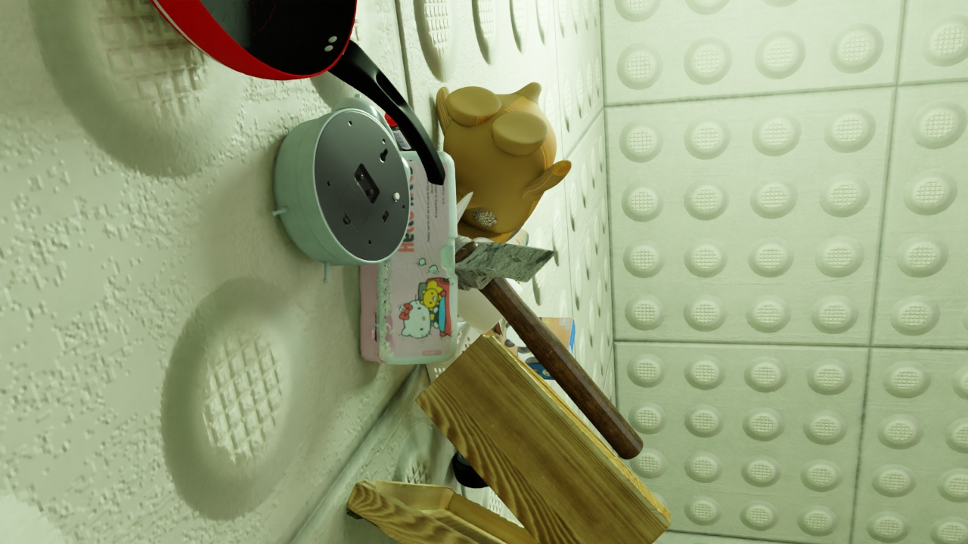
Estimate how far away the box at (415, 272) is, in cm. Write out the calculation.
Opposite edges: (409, 151), (407, 365)
Physical size parallel to the image plane ≈ 20.5 cm
Size in pixels = √((409 − 407)² + (365 − 151)²) = 214 px
Focal length ≈ 690 px
Depth = focal length × physical size / size in pixels = 690 × 20.5 / 214 = 66.1 cm
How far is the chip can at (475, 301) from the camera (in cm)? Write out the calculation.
Opposite edges: (519, 230), (482, 334)
Physical size parallel to the image plane ≈ 15.4 cm
Size in pixels = √((519 − 482)² + (334 − 230)²) = 110 px
Depth = focal length × physical size / size in pixels = 690 × 15.4 / 110 = 96.6 cm
